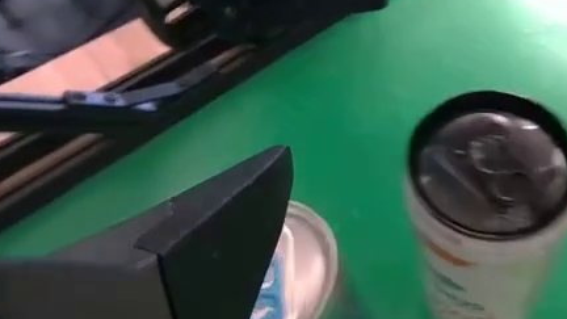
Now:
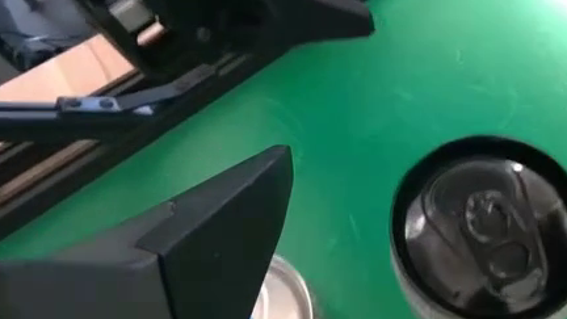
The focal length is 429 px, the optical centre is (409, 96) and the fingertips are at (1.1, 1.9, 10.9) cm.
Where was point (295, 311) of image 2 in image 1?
[320, 255]
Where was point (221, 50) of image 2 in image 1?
[240, 32]
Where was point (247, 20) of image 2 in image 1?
out of view
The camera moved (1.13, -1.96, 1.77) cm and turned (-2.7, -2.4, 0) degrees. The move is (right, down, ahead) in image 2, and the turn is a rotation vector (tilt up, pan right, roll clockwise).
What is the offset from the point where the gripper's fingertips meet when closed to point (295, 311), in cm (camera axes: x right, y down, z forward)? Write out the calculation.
Same point in image 1: (320, 255)
Lens distortion: small
With the camera's turn undone = (320, 255) rotated by (2.7, 2.4, 0) degrees = (340, 231)
Disparity in y = 231 - 311 = -80 px
Pixels from centre = 231 - 96 = 135 px
Depth = (focal length · move down - pixels from centre · move ahead) / disparity = (429 · (-1.96) - 135 · 1.77) / (-80) = (-840.84 - 238.95) / (-80) = -1079.79 / (-80) = 13.5 cm
Right of the camera = (x - centre x) · depth / focal length = (295 - 409) · 13.5 / 429 = -3.6 cm
Down from the camera = (y - centre y) · depth / focal length = (311 - 96) · 13.5 / 429 = 6.8 cm
From the fingertips = (right, down, depth) - fingertips = (-3.6, 6.8, 13.5) - (1.1, 1.9, 10.9) = (-4.7, 4.9, 2.6) cm
Between the fingers? no
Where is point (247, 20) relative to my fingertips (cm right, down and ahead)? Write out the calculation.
Same point in image 1: out of view, so can't triangulate
Depth ≈ 14.6 cm
Right of the camera = (x - centre x) · depth / focal length = (247 - 409) · 14.6 / 429 = -5.5 cm
Down from the camera = (y - centre y) · depth / focal length = (20 - 96) · 14.6 / 429 = -2.6 cm
From the fingertips = (right, down, depth) - fingertips = (-5.5, -2.6, 14.6) - (1.1, 1.9, 10.9) = (-6.6, -4.5, 3.7) cm
Between the fingers? no
